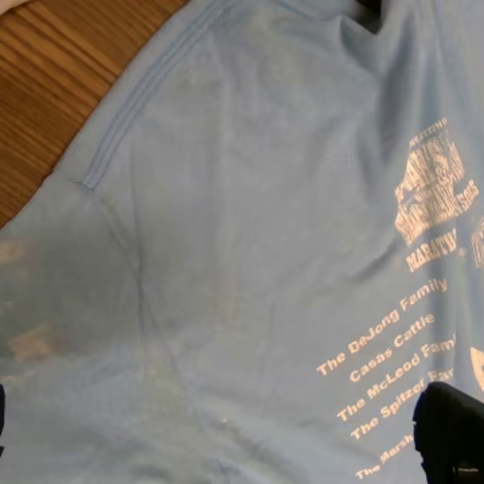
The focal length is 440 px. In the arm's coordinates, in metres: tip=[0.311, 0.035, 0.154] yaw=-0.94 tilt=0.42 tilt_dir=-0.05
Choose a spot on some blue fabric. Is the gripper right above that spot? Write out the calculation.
Blue fabric: at (225, 230)
Where the gripper would land: (133, 264)
Gap right in the image ≈ 0.055 m
Gap up in the image ≈ 0.019 m
Image right, in the arm's axes = (cos(yaw), sin(yaw)) = (cos(-0.94), sin(-0.94)) = (0.590, -0.808)
Image up, in the arm's axes = (-sin(yaw), cos(yaw)) = (0.808, 0.590)
Move = gap right × image right + gap up × image up = 0.055 × (0.590, -0.808) + 0.019 × (0.808, 0.590) = (0.048, -0.033) m
New position = tip + move = (0.311, 0.035) + (0.048, -0.033) = (0.359, 0.002) m
Length of the move = √(0.048² + (-0.033)²) = 0.058 m
Lined up (within 0.02 m)? 0.058 ≥ 0.02, so no
